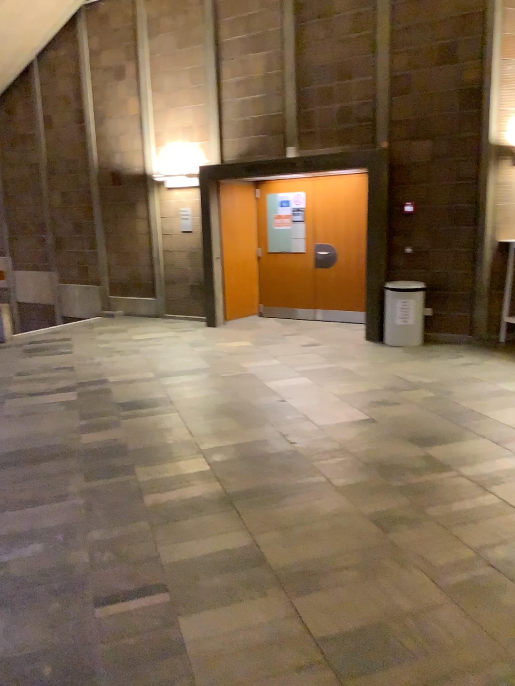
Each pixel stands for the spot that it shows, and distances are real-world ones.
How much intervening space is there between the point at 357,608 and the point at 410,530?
0.65 m

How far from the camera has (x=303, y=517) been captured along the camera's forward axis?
2.92 meters

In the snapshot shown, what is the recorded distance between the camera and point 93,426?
427 cm

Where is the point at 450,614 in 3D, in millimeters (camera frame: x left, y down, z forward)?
(-744, 1067, 2184)

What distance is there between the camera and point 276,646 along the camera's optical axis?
2.05 metres

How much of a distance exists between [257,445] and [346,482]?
2.54 feet

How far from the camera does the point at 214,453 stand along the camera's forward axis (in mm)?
3744

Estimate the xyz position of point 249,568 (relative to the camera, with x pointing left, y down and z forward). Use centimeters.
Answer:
(3, 102, 250)

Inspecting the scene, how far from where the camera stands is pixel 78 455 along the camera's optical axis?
3.76 meters

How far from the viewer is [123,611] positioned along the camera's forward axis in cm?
225

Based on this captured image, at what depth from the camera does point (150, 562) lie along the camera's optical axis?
2561mm

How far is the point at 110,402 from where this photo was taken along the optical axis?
4.80 metres

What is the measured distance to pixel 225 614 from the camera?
2.22 meters

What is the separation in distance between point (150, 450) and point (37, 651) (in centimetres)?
179

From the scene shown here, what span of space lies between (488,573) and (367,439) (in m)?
1.52

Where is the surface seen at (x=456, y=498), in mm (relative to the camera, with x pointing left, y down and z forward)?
(-1069, 873, 3051)

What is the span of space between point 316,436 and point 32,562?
6.62 feet
